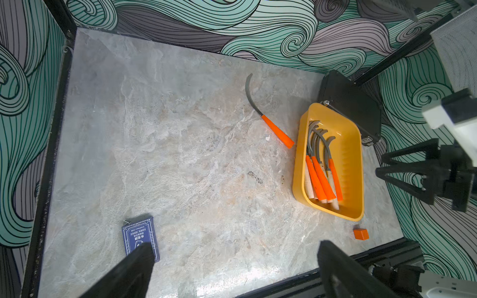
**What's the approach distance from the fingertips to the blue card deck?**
192 mm.

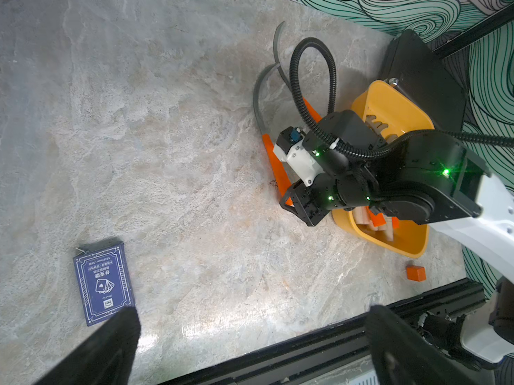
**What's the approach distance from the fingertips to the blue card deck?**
181 mm.

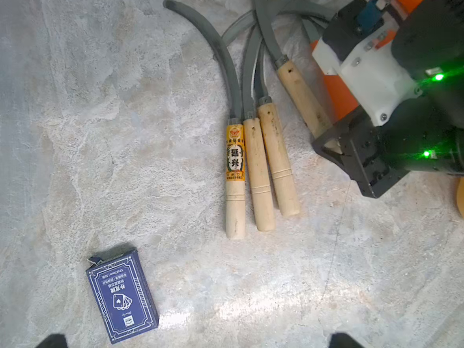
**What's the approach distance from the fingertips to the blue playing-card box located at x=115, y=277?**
178 mm.

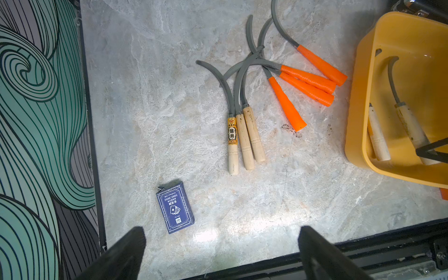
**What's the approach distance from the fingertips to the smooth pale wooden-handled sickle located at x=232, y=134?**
278 mm.

